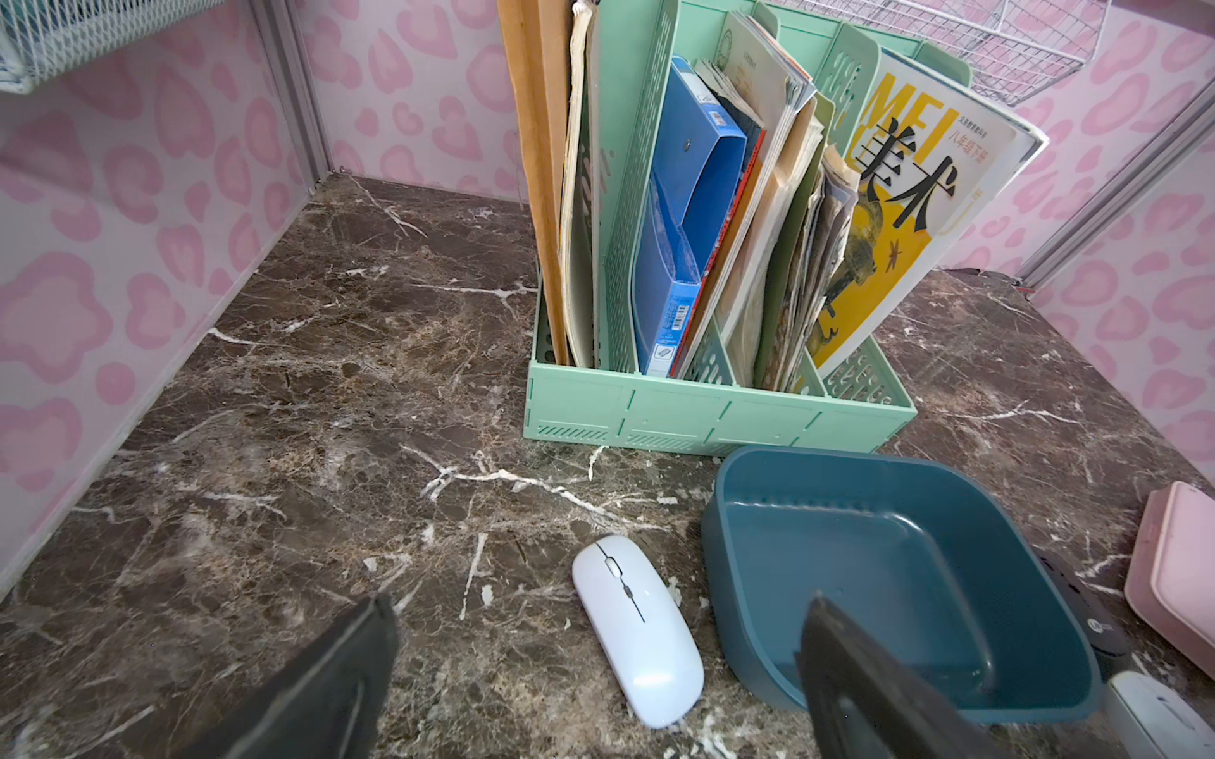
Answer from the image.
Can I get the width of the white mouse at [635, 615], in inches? roughly 2.2 inches
